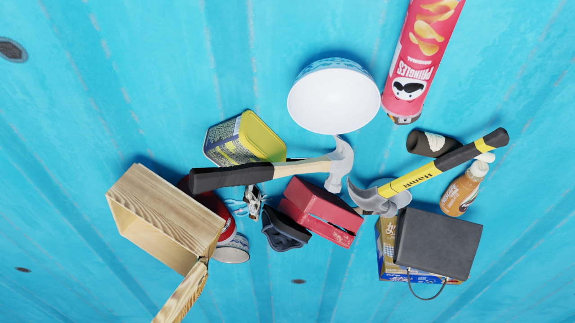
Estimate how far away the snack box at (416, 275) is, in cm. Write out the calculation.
Edge pixels: (380, 280), (464, 280)
Physical span across the view ≈ 21.0 cm
Span in the image = 464 - 380 = 84 px
Focal length ≈ 410 px
Distance = focal length · physical span / span in the image = 410 · 21.0 / 84 = 102.5 cm
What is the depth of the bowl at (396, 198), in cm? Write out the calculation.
Edge pixels: (376, 179), (408, 204)
Physical span across the view ≈ 9.2 cm
Span in the image = √((408 - 376)² + (204 - 179)²) = 41 px
Distance = focal length · physical span / span in the image = 410 · 9.2 / 41 = 92.0 cm
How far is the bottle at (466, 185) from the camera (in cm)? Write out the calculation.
Edge pixels: (486, 162), (445, 214)
Physical span across the view ≈ 14.2 cm
Span in the image = √((486 - 445)² + (214 - 162)²) = 66 px
Distance = focal length · physical span / span in the image = 410 · 14.2 / 66 = 88.2 cm
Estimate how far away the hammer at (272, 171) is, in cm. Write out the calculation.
Edge pixels: (190, 170), (351, 169)
Physical span across the view ≈ 29.6 cm
Span in the image = √((351 - 190)² + (170 - 169)²) = 161 px
Distance = focal length · physical span / span in the image = 410 · 29.6 / 161 = 75.4 cm
